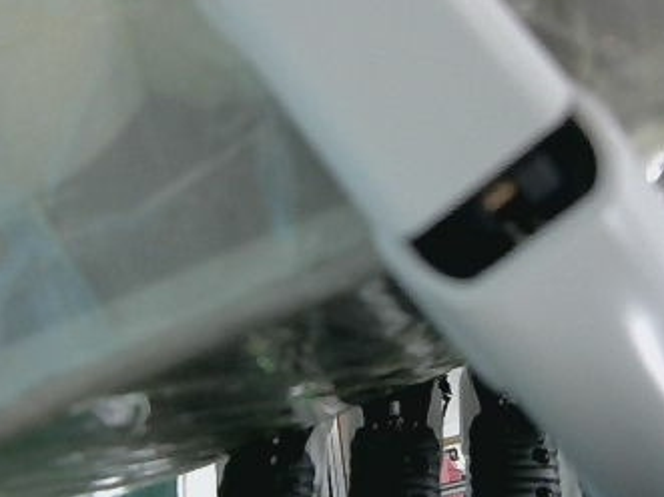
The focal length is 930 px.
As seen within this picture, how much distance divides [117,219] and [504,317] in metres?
0.04

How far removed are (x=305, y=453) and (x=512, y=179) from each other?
110 mm

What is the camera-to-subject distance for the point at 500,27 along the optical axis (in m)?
0.07

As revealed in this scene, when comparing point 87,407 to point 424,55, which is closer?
point 424,55

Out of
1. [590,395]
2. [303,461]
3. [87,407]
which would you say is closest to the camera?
[590,395]

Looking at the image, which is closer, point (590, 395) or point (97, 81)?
point (590, 395)

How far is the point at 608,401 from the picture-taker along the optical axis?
0.204ft

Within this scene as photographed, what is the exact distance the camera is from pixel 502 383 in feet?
0.22

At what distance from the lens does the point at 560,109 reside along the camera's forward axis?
63 millimetres

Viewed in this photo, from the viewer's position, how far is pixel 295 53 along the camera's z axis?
6.8cm

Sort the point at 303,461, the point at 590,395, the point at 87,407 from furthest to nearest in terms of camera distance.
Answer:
the point at 303,461
the point at 87,407
the point at 590,395

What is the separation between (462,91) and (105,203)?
37 millimetres

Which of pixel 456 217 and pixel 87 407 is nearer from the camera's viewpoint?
pixel 456 217

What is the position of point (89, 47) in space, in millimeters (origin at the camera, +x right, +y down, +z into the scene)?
(-23, -19, 90)

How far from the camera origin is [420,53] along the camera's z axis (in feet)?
0.21

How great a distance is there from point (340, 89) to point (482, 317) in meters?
0.02

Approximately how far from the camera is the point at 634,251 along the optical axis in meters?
0.06

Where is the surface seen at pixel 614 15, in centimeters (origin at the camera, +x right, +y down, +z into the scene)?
(2.4, -2.0, 7.9)

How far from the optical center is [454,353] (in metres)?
0.14

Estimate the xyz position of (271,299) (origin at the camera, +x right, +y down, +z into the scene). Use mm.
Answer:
(-5, 4, 79)

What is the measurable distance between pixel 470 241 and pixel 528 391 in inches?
0.46

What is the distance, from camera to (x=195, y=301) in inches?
3.16
